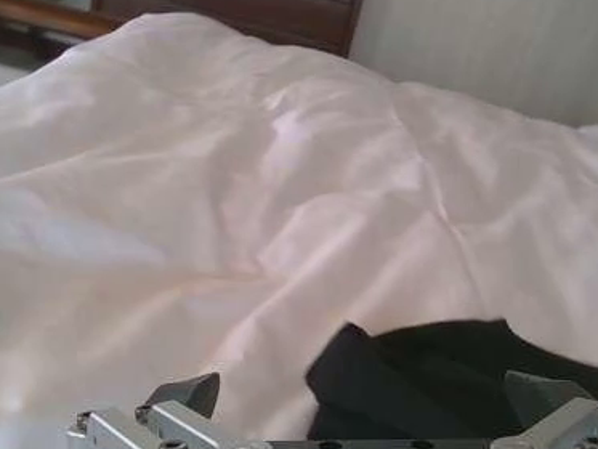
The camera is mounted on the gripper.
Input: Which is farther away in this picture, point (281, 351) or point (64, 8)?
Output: Point (64, 8).
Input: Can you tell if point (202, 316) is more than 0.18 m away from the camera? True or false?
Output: True.
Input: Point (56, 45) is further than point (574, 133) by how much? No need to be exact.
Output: About 1.8 m.
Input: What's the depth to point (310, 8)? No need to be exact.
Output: About 2.8 m.
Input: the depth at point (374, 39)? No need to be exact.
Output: About 3.4 m.
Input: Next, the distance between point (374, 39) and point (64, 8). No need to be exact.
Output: About 2.2 m.
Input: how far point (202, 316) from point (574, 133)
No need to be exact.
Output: About 1.2 m.
